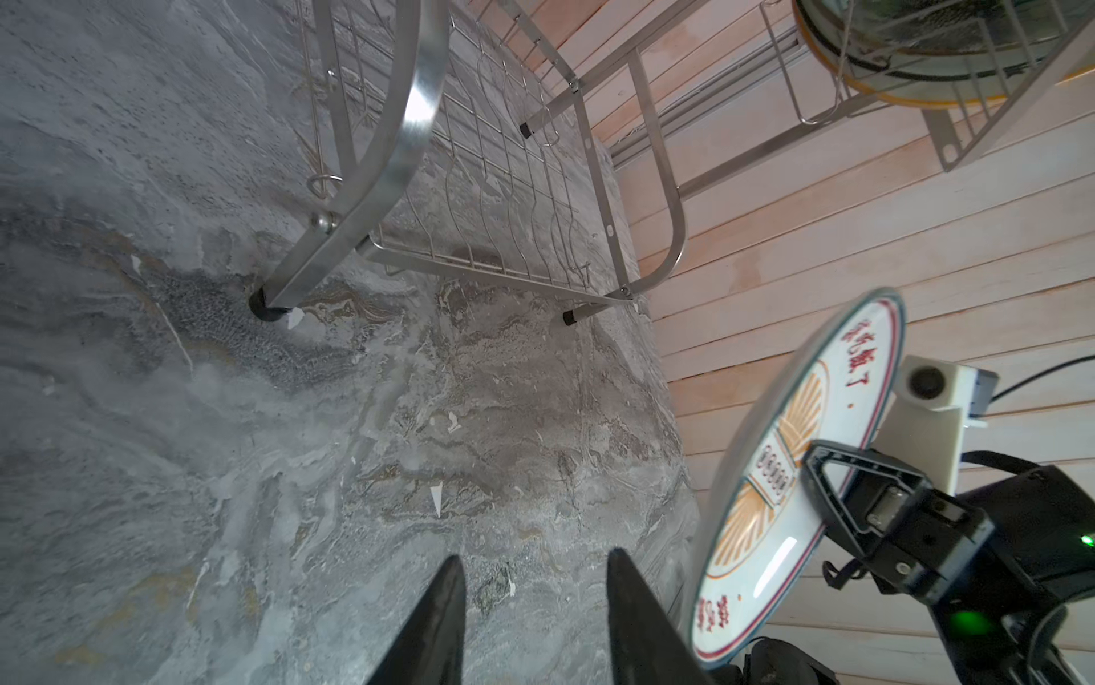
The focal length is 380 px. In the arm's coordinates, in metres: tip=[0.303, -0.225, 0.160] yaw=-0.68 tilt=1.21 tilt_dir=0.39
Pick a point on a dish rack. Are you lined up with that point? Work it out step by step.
Dish rack: at (424, 93)
Spot straight below the gripper: (288, 570)
Offset right in the picture: about -0.053 m, ignoring height (the point only appears right of the landing spot because of the viewpoint)
Offset up in the picture: about 0.119 m
Picture right, in the arm's axes = (cos(yaw), sin(yaw)) = (cos(-0.68), sin(-0.68)) = (0.778, -0.629)
Picture up, in the arm's axes = (-sin(yaw), cos(yaw)) = (0.629, 0.778)
Move = offset right * picture right + offset up * picture up = -0.053 * (0.778, -0.629) + 0.119 * (0.629, 0.778) = (0.034, 0.126) m
Target = tip + move = (0.303, -0.225) + (0.034, 0.126) = (0.337, -0.099) m
Length of the move = sqrt(0.034^2 + 0.126^2) = 0.131 m
Lined up (within 0.02 m)? 0.131 >= 0.02, so no
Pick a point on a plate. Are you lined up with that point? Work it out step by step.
Plate: at (827, 395)
Spot straight below the gripper: (288, 570)
Offset right in the picture: about 0.157 m
Offset up in the picture: about 0.075 m
Picture right, in the arm's axes = (cos(yaw), sin(yaw)) = (cos(-0.68), sin(-0.68)) = (0.778, -0.629)
Picture up, in the arm's axes = (-sin(yaw), cos(yaw)) = (0.629, 0.778)
Move = offset right * picture right + offset up * picture up = 0.157 * (0.778, -0.629) + 0.075 * (0.629, 0.778) = (0.169, -0.040) m
Target = tip + move = (0.303, -0.225) + (0.169, -0.040) = (0.472, -0.265) m
Length of the move = sqrt(0.169^2 + (-0.040)^2) = 0.174 m
Lined up (within 0.02 m)? 0.174 >= 0.02, so no
